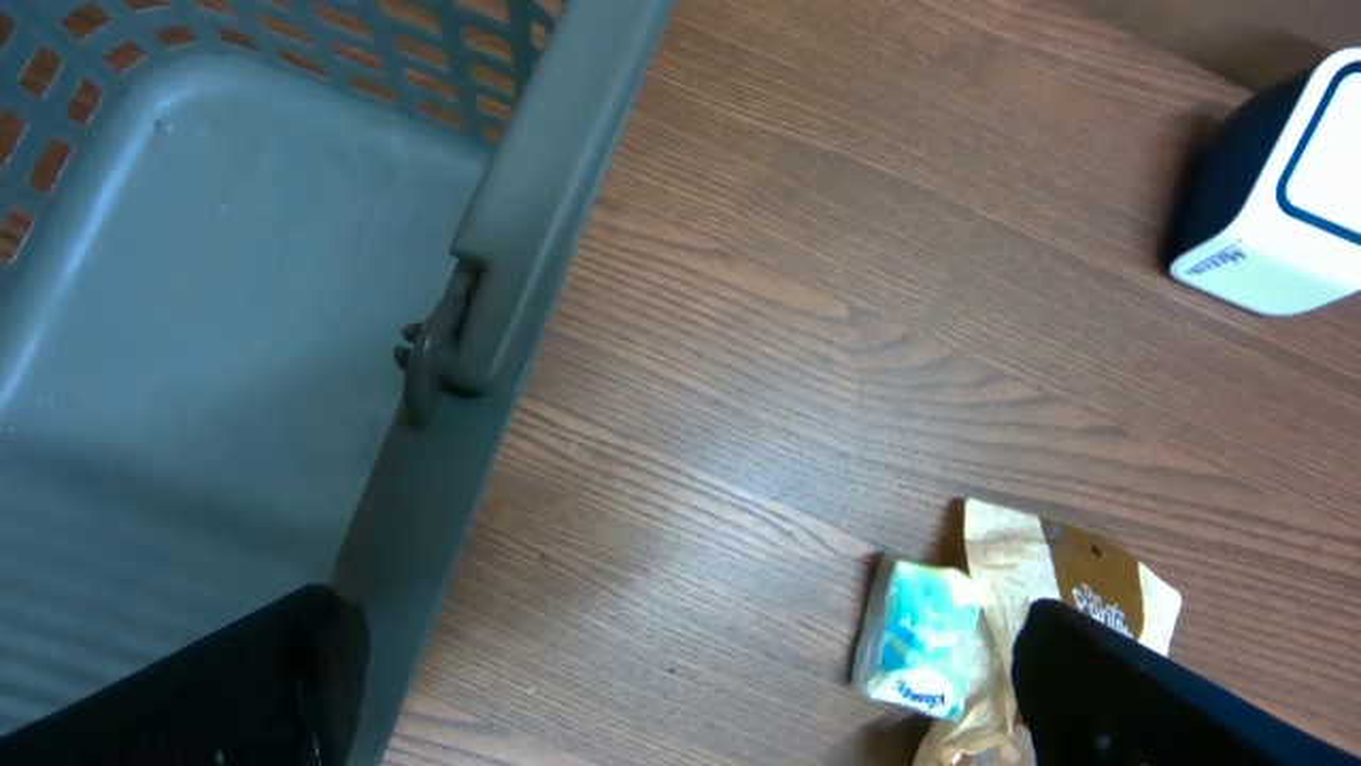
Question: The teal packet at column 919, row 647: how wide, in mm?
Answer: 59

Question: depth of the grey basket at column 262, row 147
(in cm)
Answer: 34.8

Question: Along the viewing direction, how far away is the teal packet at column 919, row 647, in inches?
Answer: 13.8

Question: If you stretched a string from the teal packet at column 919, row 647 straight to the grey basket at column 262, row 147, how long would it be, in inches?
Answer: 16.5

